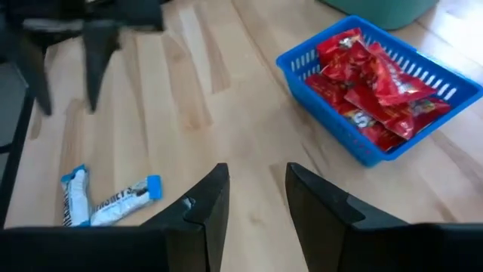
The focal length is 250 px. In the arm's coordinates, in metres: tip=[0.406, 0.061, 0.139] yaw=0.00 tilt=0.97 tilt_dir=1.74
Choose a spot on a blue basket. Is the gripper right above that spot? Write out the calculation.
Blue basket: pixel (460, 91)
Where the gripper would land: (288, 238)
Offset right in the image ≈ 0.165 m
Offset up in the image ≈ 0.107 m
Image right, in the arm's axes = (cos(yaw), sin(yaw)) = (cos(0.00), sin(0.00)) = (1.000, 0.000)
Image up, in the arm's axes = (-sin(yaw), cos(yaw)) = (0.000, 1.000)
Move = offset right * image right + offset up * image up = 0.165 * (1.000, 0.000) + 0.107 * (0.000, 1.000) = (0.165, 0.107) m
Target = tip + move = (0.406, 0.061) + (0.165, 0.107) = (0.571, 0.168) m
Length of the move = sqrt(0.165^2 + 0.107^2) = 0.197 m
Lined up (within 0.02 m)? 0.197 >= 0.02, so no
